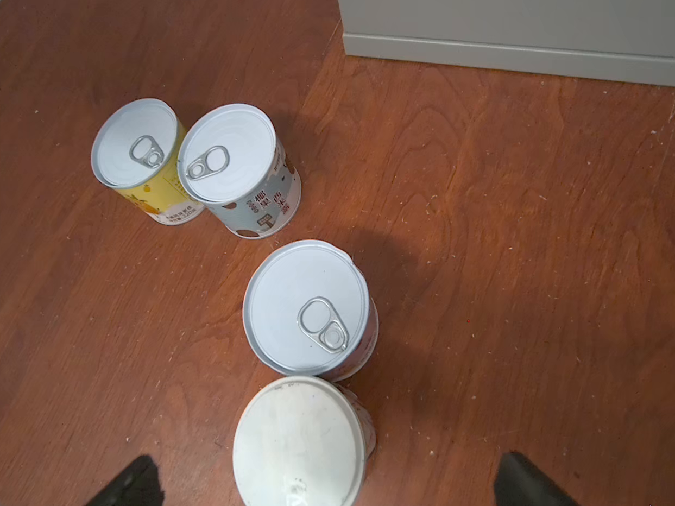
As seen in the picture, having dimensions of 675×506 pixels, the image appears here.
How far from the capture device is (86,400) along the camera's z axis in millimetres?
282

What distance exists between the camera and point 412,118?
0.308 meters

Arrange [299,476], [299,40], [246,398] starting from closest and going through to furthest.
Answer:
[299,476], [246,398], [299,40]

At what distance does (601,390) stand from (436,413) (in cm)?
9.7

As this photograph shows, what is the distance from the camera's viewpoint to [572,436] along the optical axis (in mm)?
214

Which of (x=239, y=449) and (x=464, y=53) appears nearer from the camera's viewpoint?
(x=239, y=449)

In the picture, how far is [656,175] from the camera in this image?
0.835 ft

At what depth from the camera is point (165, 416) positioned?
0.264m

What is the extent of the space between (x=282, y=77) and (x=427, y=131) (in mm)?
150

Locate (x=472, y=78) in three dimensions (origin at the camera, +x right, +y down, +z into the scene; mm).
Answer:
(110, -134, 309)

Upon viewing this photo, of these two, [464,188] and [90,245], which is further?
[90,245]

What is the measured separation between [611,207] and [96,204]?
1.407 ft

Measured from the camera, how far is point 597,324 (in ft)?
0.758

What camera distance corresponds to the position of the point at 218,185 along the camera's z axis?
0.249m

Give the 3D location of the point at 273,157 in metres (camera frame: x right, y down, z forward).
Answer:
(-0.043, -0.059, 0.246)

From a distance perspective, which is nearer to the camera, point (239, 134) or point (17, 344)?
point (239, 134)

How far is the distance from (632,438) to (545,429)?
0.146 ft

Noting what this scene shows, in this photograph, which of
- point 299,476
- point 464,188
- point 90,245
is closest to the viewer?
point 299,476

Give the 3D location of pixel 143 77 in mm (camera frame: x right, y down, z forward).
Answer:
(-210, -177, 394)

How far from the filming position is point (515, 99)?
295 mm

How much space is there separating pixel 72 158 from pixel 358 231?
31.6 centimetres

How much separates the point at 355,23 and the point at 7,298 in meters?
0.394

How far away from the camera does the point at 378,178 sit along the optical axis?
0.970 feet
